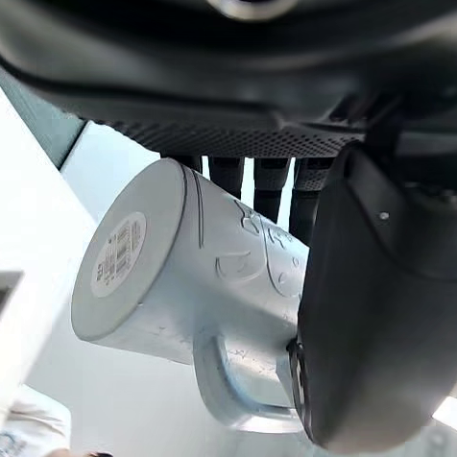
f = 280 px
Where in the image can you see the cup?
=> (178, 275)
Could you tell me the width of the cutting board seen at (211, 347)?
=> No cutting board visible.
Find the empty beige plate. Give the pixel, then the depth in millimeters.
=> Not found.
